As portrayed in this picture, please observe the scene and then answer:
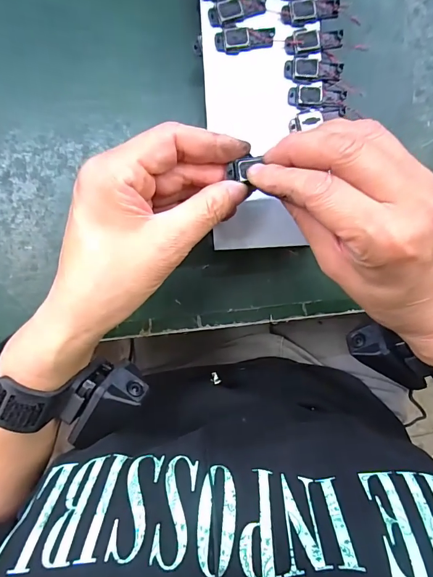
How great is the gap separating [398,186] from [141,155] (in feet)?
0.404

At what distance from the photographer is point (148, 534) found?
0.185 metres

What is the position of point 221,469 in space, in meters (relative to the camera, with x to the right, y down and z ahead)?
(0.003, 0.105, 0.225)

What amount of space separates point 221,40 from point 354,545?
300 mm

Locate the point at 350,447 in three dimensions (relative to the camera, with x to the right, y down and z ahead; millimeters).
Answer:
(87, 104, 254)

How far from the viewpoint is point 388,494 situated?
20.8 cm

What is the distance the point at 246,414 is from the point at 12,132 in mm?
276

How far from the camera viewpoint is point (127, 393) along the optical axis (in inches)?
9.53

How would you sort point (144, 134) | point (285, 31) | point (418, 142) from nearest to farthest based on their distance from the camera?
point (144, 134), point (285, 31), point (418, 142)

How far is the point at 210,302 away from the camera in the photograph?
309 millimetres

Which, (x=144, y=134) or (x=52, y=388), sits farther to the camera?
(x=52, y=388)

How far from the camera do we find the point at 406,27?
1.044ft

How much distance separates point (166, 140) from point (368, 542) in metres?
0.217

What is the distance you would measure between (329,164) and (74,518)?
0.218m

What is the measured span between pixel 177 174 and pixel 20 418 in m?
0.165

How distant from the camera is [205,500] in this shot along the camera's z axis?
0.205 meters

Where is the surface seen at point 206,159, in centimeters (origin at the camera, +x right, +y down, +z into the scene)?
(-0.6, -7.0, 21.2)

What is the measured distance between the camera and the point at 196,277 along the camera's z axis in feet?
1.007

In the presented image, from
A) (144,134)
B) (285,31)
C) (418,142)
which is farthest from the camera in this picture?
(418,142)

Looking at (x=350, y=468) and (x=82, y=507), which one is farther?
(x=350, y=468)

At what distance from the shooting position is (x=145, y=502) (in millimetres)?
198

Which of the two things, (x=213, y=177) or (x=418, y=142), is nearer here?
(x=213, y=177)

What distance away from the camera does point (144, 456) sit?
0.228 meters
